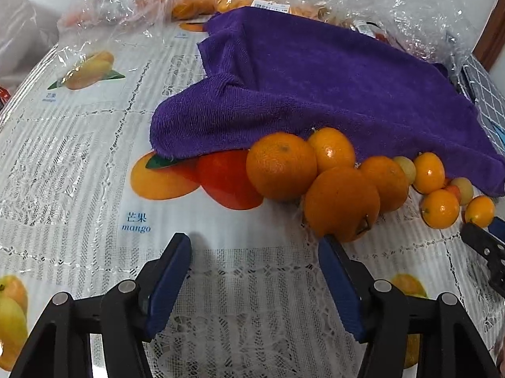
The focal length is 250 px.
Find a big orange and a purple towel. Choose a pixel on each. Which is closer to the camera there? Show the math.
Big orange: at (280, 161), depth ≈ 13.2 cm
Purple towel: at (278, 71), depth ≈ 22.9 cm
Comparison: 13.2 < 22.9
Closer to the camera: big orange
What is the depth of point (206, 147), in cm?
15.6
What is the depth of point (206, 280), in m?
0.114
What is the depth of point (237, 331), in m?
0.101
